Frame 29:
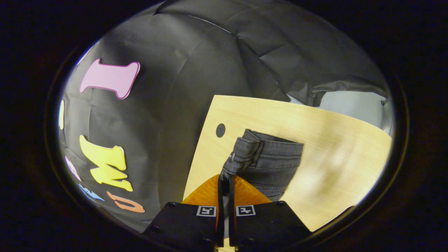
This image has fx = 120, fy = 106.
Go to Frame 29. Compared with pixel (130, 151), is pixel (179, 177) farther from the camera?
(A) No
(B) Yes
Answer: (B)
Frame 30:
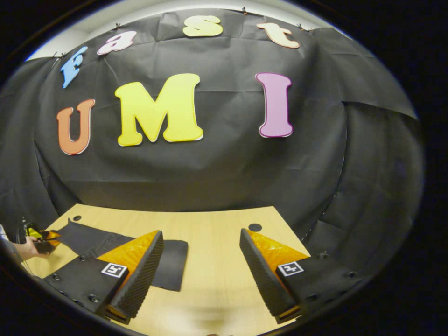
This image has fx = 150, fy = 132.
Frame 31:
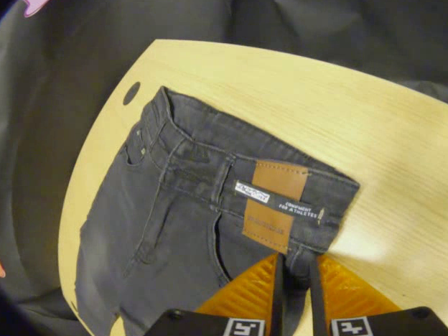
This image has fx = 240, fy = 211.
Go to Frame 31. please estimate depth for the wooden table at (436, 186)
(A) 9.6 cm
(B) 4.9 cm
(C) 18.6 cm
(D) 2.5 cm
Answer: (A)
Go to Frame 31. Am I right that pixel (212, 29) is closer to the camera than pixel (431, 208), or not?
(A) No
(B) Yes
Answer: (A)
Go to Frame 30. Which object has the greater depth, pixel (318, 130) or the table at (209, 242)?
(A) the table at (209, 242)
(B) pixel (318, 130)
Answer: (B)
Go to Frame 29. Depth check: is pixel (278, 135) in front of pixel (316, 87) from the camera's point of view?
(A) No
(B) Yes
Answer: (B)
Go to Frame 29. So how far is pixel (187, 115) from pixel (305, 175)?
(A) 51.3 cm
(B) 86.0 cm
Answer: (A)
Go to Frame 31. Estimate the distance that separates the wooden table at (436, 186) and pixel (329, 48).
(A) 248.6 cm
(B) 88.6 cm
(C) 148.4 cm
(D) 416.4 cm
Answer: (B)
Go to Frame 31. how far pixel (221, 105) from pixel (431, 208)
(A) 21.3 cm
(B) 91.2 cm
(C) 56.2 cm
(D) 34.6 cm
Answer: (A)
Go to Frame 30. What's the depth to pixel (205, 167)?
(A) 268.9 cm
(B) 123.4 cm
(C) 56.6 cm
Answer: (C)
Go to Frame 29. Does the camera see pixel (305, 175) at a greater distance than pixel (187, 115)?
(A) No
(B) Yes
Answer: (A)
